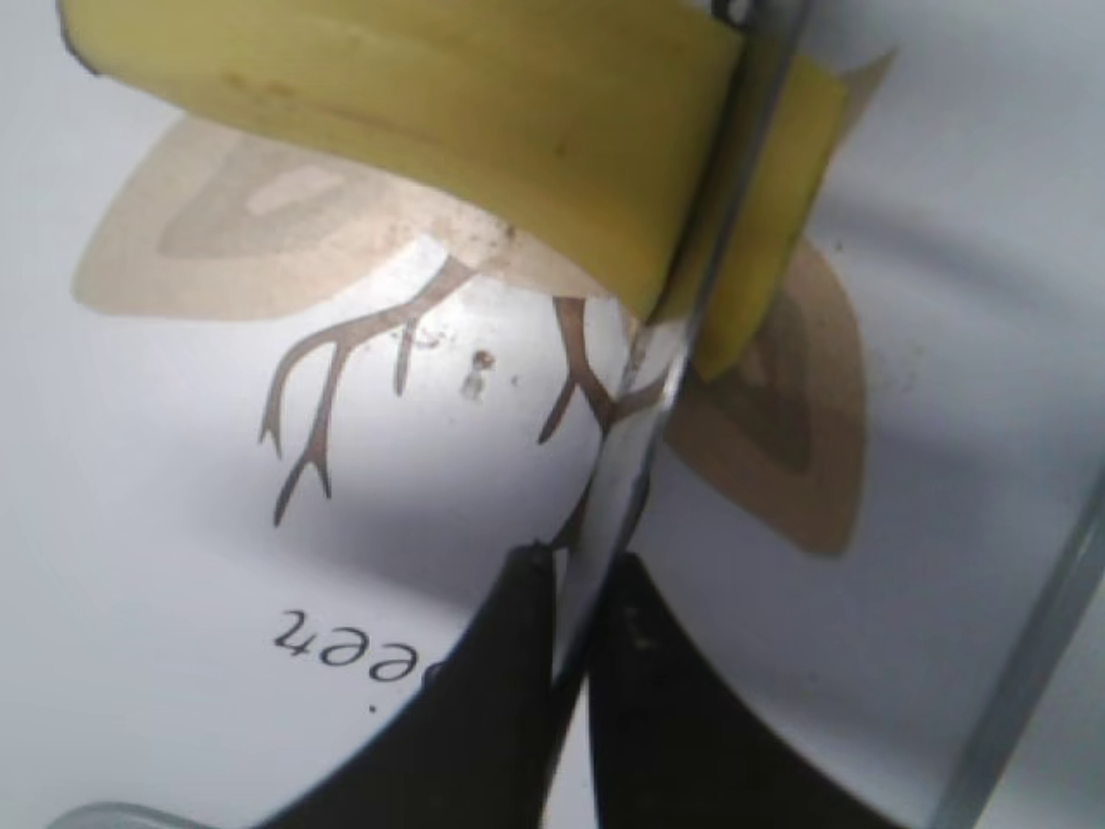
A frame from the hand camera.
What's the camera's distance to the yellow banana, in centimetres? approx. 10.4 centimeters
